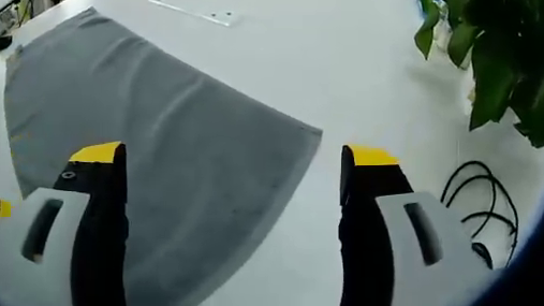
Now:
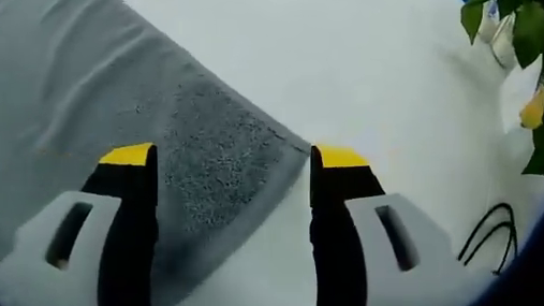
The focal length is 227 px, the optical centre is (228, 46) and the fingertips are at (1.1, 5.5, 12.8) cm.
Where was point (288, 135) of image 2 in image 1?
[305, 126]
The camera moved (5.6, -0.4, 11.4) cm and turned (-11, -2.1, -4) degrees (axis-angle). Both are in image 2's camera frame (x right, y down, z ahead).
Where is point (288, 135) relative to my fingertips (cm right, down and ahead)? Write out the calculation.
In image 1: (305, 126)
Lens distortion: too large to triangulate
Depth by eye ≈ 14.3 cm
Right of the camera ≈ 4.1 cm
Down from the camera ≈ 6.1 cm
Offset = (right, down, depth) - fingertips = (4.1, 6.1, 14.3) - (1.1, 5.5, 12.8) = (3.0, 0.6, 1.5) cm
Between the fingers? no
